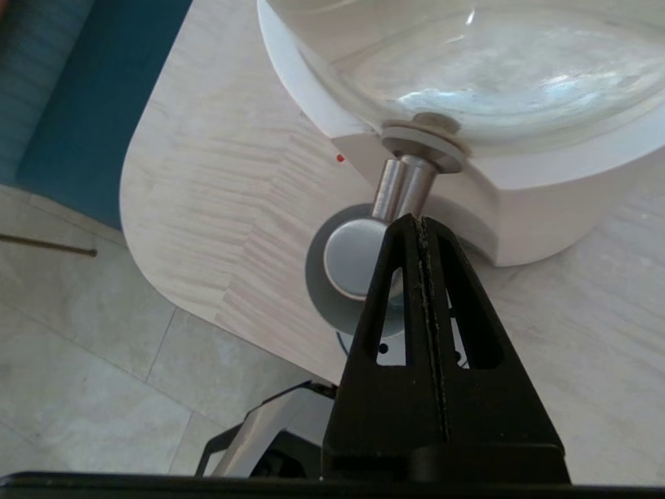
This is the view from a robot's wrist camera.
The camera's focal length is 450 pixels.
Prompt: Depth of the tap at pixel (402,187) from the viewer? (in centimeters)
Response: 14.8 cm, roughly.

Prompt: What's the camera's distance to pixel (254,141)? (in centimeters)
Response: Close to 46.7 cm.

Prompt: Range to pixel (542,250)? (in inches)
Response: Roughly 11.8 in from the viewpoint.

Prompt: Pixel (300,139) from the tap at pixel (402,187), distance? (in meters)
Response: Straight line: 0.319 m.

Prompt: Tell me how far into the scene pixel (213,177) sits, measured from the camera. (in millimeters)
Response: Around 477 mm.

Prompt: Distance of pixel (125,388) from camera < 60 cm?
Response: No.

